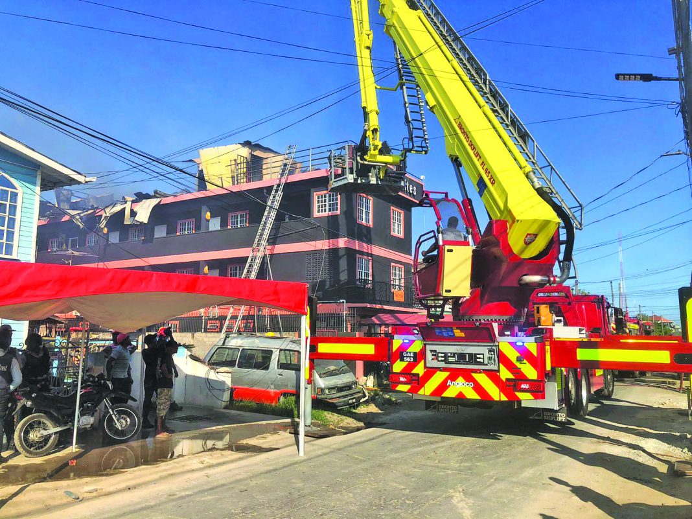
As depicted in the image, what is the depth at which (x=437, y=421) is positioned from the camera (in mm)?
11078

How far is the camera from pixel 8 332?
23.5ft

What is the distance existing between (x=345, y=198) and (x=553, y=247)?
58.0 feet

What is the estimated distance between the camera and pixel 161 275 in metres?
6.58

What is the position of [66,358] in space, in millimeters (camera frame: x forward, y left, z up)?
(12547, 6881, -2440)

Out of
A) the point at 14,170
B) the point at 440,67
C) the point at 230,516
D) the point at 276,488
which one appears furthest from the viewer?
the point at 14,170

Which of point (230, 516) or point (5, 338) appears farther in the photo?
point (5, 338)

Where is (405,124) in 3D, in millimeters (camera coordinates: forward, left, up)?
(15609, -1835, 4146)

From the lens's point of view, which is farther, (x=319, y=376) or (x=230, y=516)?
(x=319, y=376)

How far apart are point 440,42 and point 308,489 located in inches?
397

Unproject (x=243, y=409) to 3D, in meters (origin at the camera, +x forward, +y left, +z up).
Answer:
(12.30, 2.48, -3.61)

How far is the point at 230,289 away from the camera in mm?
7309

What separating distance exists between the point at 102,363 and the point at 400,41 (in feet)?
35.0

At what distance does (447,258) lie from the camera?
923cm

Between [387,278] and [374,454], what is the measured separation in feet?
67.9

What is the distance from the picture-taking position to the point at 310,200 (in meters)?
27.2

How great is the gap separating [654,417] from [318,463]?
8.82 metres

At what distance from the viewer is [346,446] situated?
28.2ft

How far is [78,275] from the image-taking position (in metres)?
5.90

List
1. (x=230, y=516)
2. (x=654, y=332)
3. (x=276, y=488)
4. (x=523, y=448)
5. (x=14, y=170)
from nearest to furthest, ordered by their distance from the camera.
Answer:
1. (x=230, y=516)
2. (x=276, y=488)
3. (x=523, y=448)
4. (x=14, y=170)
5. (x=654, y=332)

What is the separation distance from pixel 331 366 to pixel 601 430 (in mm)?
6230

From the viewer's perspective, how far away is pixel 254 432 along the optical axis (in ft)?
31.4

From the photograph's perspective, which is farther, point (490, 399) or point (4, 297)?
point (490, 399)
